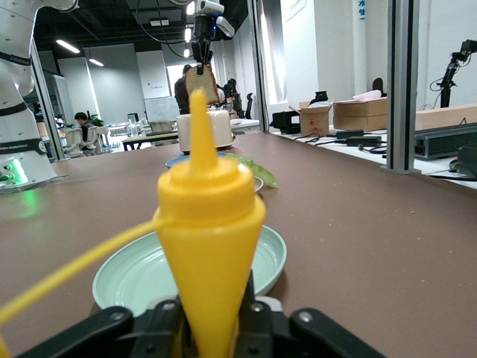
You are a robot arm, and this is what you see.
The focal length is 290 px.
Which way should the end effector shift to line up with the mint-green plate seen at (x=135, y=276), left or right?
The answer is left.
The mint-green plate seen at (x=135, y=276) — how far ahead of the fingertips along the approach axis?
14.4 cm more.
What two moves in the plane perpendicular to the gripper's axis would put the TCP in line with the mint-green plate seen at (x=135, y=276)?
Move the gripper 10.2 cm left and 6.2 cm down.
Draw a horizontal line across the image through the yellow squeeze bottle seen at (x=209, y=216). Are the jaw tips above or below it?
The jaw tips appear below the yellow squeeze bottle seen at (x=209, y=216) in the image.
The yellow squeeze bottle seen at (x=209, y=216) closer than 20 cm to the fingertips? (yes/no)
Yes
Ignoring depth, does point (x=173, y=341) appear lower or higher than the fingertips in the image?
In the image, point (x=173, y=341) appears lower than the fingertips.
